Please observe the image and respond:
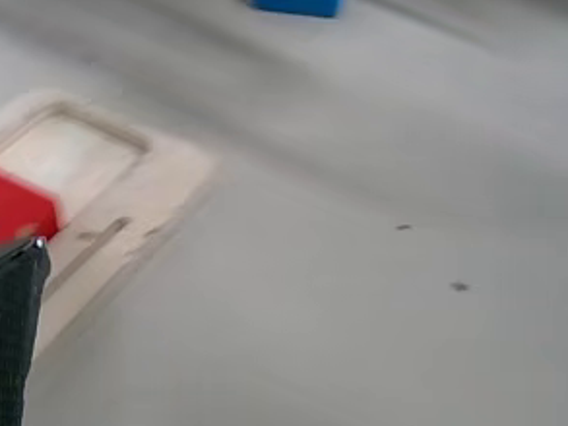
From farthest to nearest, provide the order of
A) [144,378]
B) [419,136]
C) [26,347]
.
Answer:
[419,136] > [144,378] > [26,347]

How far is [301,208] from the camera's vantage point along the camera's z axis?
199 millimetres

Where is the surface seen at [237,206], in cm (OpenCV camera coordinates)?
(-1.2, -0.2, 19.7)

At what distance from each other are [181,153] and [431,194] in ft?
0.222

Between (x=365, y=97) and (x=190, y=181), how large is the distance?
0.070 m

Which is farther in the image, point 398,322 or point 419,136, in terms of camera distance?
point 419,136

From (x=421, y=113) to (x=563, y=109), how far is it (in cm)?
4.8

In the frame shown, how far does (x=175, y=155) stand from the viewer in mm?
203

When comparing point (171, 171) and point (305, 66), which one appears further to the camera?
point (305, 66)

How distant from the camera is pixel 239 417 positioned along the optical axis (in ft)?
0.498

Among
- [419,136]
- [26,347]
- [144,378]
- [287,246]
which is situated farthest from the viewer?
[419,136]

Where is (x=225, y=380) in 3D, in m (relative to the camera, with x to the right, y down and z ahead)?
(-0.012, 0.034, 0.158)

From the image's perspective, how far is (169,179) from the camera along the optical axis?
197 millimetres

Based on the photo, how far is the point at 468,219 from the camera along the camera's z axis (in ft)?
0.666

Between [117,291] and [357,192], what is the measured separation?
7.0cm

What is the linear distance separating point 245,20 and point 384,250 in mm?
110

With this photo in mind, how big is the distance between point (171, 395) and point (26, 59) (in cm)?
12.7

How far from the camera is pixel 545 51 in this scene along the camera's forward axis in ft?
0.891

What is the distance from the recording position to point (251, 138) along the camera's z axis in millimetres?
217

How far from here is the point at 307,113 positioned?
229 millimetres

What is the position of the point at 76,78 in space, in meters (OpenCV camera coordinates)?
(-0.062, -0.041, 0.227)

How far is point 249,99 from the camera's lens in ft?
0.755
